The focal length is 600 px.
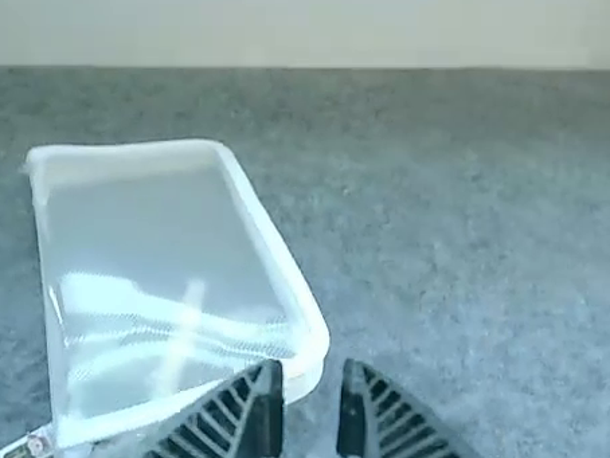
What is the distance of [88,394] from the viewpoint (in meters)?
0.294

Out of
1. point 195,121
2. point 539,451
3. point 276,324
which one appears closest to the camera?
point 539,451

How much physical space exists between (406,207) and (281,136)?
11.6cm

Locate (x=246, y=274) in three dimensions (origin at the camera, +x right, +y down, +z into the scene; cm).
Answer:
(-3.4, 2.6, 34.8)

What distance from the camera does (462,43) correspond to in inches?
20.00

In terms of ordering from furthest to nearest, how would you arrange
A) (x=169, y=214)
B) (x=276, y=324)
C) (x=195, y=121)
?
(x=195, y=121), (x=169, y=214), (x=276, y=324)

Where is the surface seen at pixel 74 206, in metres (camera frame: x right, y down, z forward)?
(-0.148, -0.014, 0.398)

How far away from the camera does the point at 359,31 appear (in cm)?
50.2

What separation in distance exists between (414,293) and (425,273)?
0.68 inches

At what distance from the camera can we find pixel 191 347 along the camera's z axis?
0.311 m

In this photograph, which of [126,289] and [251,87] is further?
[251,87]

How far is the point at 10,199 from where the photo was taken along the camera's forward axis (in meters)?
0.405

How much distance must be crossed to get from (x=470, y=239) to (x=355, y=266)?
74 mm

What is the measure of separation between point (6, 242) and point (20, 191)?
0.049 meters

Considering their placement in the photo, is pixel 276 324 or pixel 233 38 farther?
pixel 233 38

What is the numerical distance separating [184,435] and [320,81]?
0.430 m

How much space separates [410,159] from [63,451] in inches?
11.08

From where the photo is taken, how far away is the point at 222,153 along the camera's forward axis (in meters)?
0.427

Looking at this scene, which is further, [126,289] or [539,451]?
[126,289]

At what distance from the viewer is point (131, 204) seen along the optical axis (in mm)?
397

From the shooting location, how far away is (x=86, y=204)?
39.9cm

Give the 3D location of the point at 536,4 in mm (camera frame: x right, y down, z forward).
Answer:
(183, -176, 484)

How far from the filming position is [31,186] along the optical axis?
41.5 centimetres
